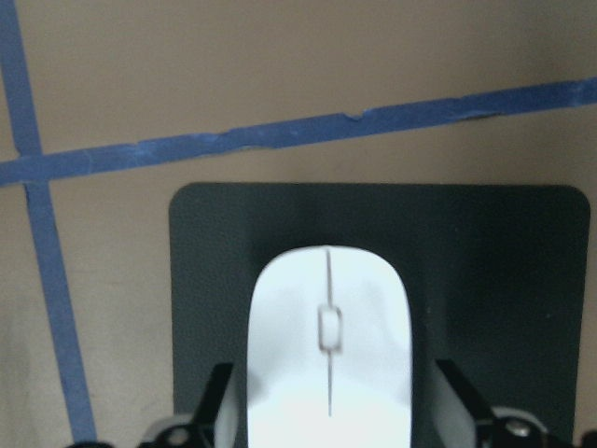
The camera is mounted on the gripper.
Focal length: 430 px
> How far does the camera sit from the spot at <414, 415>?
~17.7 cm
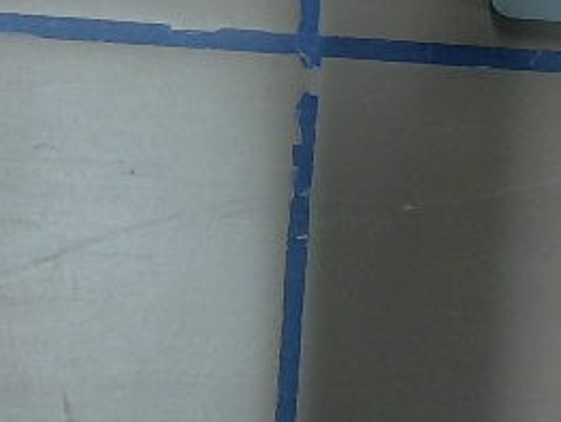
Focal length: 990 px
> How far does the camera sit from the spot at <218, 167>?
~46.4 cm
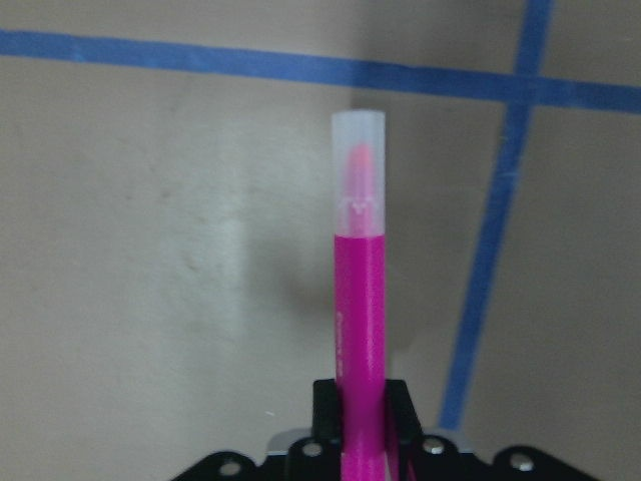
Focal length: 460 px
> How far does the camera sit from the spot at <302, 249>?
~19.8 cm
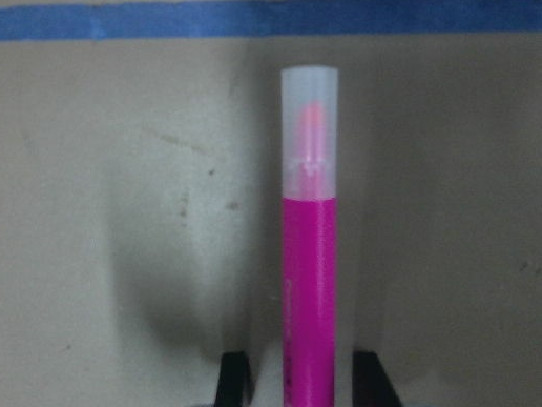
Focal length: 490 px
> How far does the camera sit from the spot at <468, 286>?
~14.9 cm
